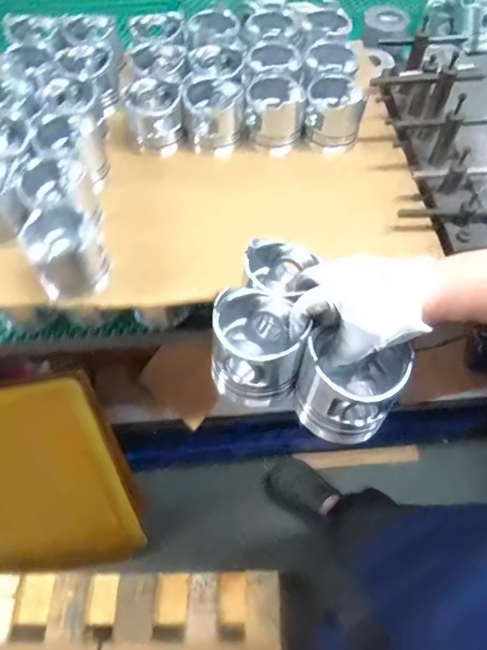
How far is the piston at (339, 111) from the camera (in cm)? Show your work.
Endpoints: (335, 72), (335, 150)
Physical size ≈ 12.4 cm
Apparent size = 150 - 72 = 78 px
Focal length ≈ 450 px
Distance from the camera = focal length * physical size / apparent size = 450 * 12.4 / 78 = 71.5 cm
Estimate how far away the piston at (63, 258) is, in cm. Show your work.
Endpoints: (50, 205), (77, 298)
Physical size ≈ 12.3 cm
Apparent size = sqrt((77 - 50)^2 + (298 - 205)^2) = 97 px
Distance from the camera = focal length * physical size / apparent size = 450 * 12.3 / 97 = 57.1 cm
